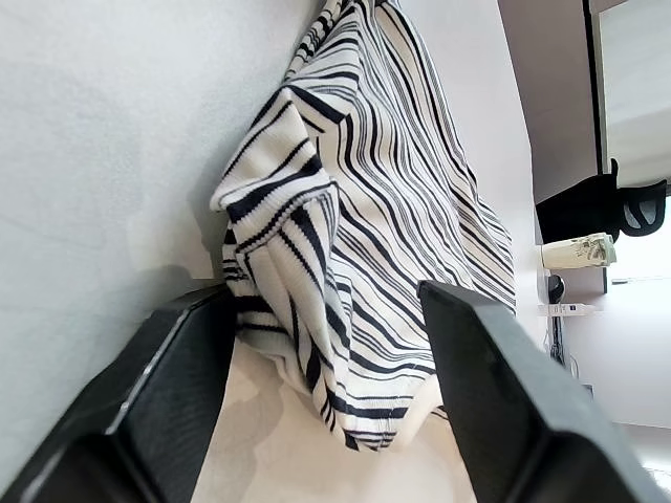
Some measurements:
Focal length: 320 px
Depth estimate for the spot at pixel [229, 79], please. Answer in inches. Answer: 4.2 inches
need distance the spot at pixel [481, 486] to the spot at pixel [71, 196]
Answer in inches. Answer: 4.3 inches
I need the actual distance from the spot at pixel [229, 79] to the spot at pixel [91, 467], not the on-screen one. Answer in inches. Answer: 4.3 inches
